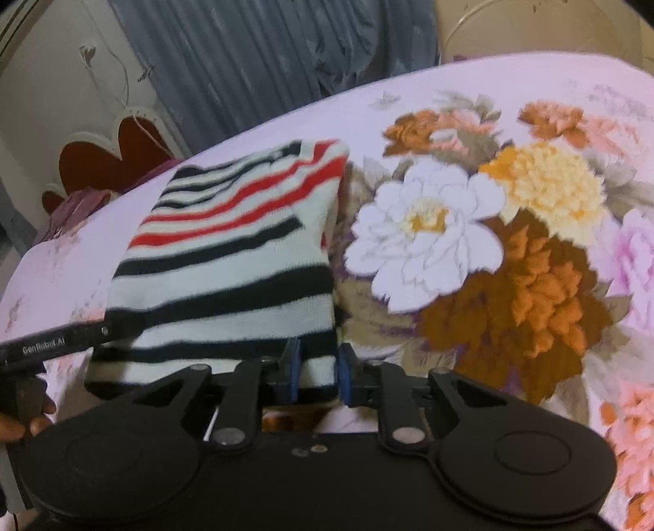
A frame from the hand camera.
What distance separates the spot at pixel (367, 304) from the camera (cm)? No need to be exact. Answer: 18 cm
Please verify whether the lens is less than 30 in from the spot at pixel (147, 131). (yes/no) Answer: No
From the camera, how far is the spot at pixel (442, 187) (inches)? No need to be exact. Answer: 9 in
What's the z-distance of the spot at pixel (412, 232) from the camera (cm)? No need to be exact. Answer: 21 cm
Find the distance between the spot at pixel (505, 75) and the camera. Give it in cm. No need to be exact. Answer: 33 cm
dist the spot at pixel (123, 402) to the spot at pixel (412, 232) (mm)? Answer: 198 mm
